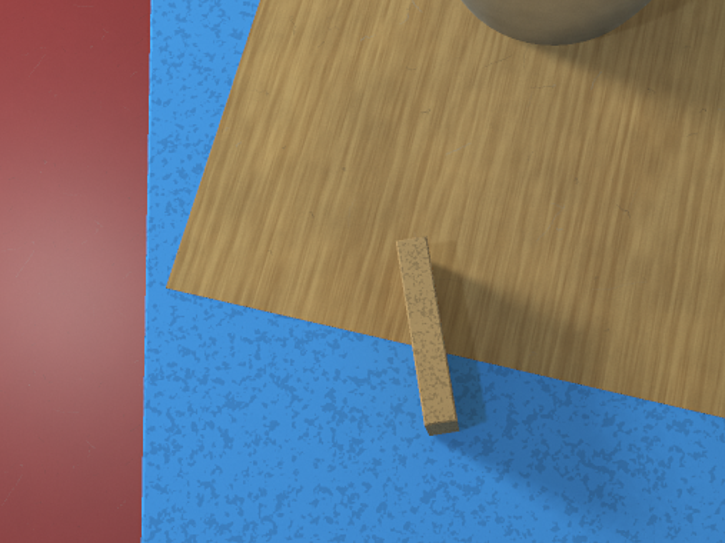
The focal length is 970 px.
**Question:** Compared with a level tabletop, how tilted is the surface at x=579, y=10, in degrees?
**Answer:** About 79°.

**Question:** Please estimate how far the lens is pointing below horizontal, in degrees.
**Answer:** About 73°.

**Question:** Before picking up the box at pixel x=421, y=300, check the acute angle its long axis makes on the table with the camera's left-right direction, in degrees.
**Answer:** About 82°.

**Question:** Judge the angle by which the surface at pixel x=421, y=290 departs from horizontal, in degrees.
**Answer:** About 0°.

